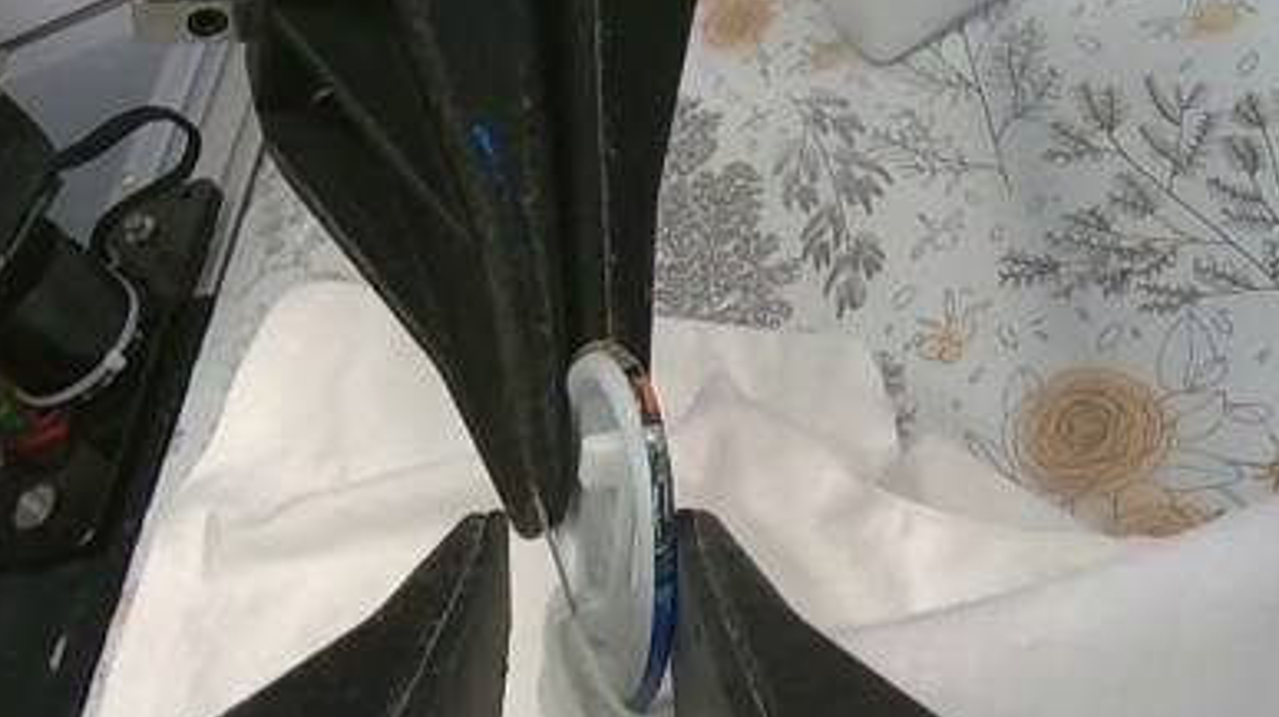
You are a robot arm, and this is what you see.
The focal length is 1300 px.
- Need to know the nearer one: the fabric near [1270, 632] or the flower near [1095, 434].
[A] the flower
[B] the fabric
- B
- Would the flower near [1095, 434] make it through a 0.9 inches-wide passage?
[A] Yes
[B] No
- B
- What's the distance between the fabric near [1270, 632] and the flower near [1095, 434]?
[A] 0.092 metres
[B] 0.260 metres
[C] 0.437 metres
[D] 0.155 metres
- A
